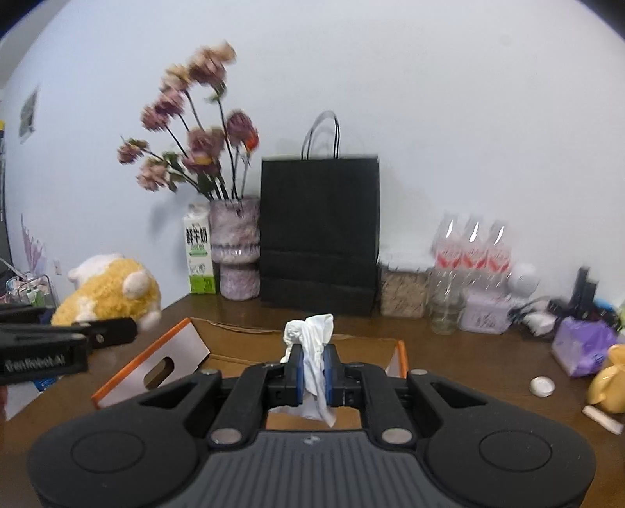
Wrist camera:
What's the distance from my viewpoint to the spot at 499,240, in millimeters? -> About 541 millimeters
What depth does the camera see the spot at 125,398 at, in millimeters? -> About 276 millimeters
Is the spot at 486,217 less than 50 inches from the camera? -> Yep
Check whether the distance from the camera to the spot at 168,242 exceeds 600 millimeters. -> Yep
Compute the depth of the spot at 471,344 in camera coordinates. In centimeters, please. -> About 47.7 centimeters
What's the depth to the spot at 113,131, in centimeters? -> About 76.3 centimeters
